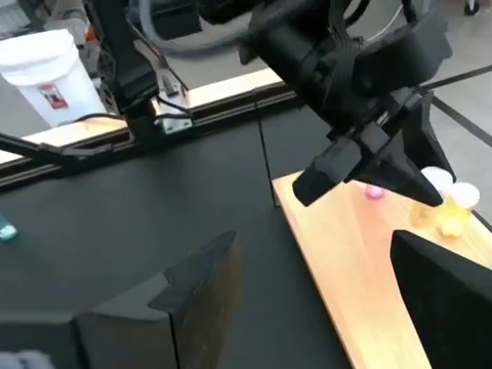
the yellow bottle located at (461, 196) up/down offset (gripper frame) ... down by 6.7 cm
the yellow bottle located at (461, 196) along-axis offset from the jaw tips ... 20.3 cm
